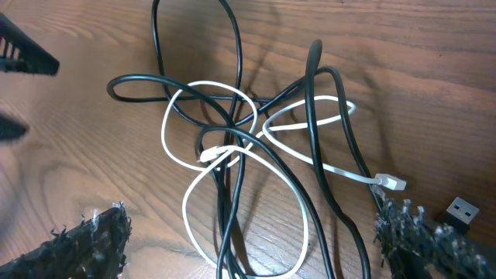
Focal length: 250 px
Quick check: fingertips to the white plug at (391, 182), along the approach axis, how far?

7.2 centimetres.

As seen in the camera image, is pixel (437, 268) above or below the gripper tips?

Below.

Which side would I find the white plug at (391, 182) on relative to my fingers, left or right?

Right.

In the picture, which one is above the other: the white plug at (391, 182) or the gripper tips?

The white plug at (391, 182).

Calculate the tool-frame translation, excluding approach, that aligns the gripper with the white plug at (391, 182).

Right 10.0 centimetres; down 2.8 centimetres.

